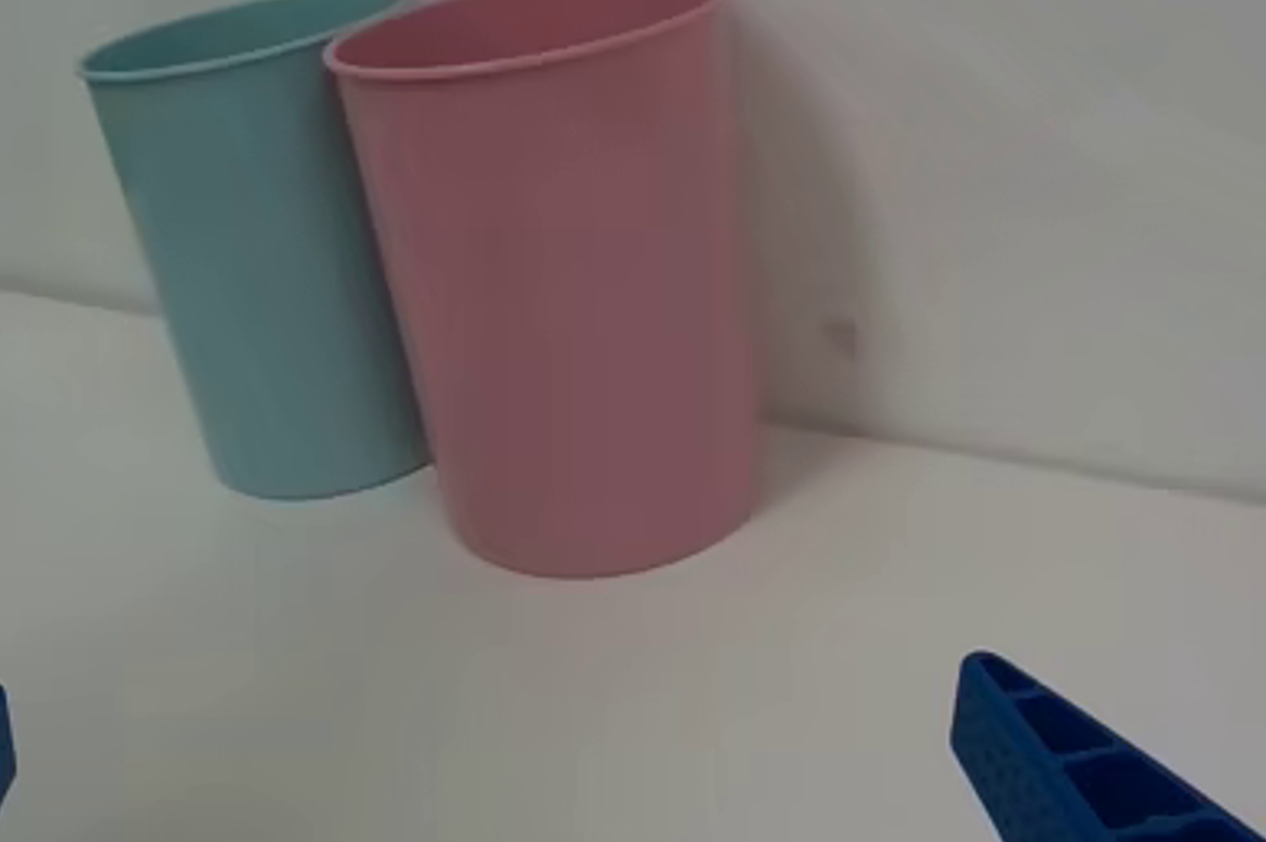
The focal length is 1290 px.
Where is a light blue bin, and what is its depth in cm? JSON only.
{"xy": [243, 184], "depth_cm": 56.4}
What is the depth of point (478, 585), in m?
0.551
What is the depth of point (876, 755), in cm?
41.8
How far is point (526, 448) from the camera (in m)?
0.519
